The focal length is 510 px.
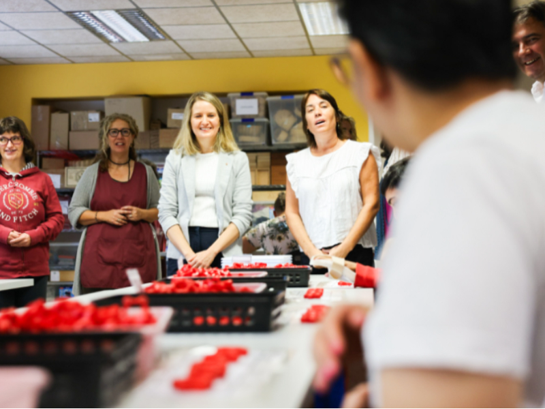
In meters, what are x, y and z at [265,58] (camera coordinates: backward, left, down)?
(-5.71, 0.08, -1.62)

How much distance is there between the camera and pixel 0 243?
281cm

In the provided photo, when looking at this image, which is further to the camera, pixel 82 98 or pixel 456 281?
pixel 82 98

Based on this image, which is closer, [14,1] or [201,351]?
[201,351]

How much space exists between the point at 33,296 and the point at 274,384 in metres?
2.47

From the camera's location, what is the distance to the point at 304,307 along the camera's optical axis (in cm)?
137

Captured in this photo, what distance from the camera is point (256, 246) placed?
350cm

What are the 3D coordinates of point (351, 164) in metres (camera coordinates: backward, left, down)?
(-2.54, -0.39, -0.20)

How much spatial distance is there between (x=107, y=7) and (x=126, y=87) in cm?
155

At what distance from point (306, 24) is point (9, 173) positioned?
117 inches

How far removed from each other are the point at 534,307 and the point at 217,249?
6.43 feet

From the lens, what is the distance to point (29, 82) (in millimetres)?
5910

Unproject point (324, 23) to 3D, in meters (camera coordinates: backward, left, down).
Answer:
(-4.74, -0.48, -1.67)

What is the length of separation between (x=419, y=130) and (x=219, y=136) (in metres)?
2.26

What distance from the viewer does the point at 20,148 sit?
3.02 meters

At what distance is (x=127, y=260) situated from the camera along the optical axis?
289 cm

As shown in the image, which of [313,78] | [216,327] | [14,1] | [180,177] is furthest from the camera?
[313,78]

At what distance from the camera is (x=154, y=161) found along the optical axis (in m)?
5.71

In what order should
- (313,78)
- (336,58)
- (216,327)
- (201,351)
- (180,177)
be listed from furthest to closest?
(313,78), (180,177), (216,327), (201,351), (336,58)

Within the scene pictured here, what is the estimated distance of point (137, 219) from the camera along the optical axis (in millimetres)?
2943

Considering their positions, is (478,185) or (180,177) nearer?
(478,185)

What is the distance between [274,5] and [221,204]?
8.13ft

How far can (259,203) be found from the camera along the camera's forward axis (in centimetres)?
511
